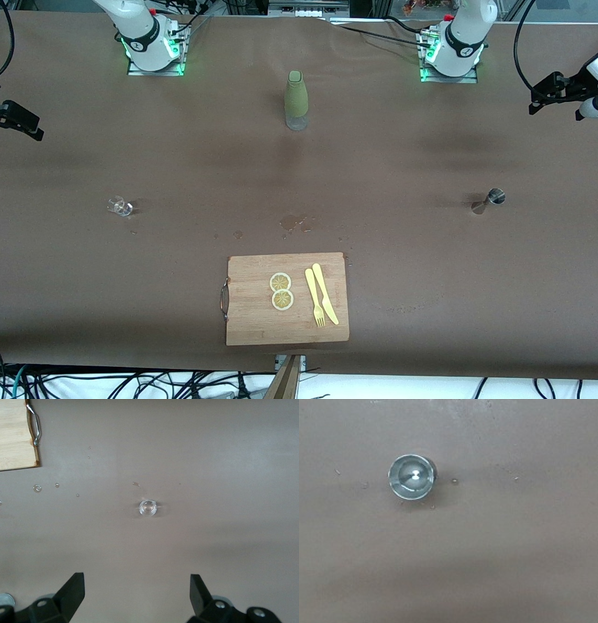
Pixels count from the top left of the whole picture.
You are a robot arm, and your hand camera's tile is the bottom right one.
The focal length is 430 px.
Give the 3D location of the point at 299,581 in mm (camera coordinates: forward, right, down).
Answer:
(588, -203, 97)

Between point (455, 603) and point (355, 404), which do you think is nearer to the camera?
point (355, 404)

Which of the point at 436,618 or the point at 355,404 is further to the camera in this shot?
the point at 436,618

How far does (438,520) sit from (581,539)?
19.8 centimetres

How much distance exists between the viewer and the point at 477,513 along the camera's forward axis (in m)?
0.570

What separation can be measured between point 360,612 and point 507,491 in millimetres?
261

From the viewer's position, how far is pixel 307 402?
0.554 metres

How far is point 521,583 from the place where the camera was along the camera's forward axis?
1.913ft

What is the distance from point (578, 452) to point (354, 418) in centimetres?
29.5

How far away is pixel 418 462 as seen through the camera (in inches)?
18.19

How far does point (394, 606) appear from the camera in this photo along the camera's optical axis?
0.591 metres

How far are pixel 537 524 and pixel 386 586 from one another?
0.223 m

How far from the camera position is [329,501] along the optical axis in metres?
0.572

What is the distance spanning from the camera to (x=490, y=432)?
0.554 metres

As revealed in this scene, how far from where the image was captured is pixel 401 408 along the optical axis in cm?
55.2

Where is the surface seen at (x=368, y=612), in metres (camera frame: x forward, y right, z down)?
(0.593, -0.110, 0.141)
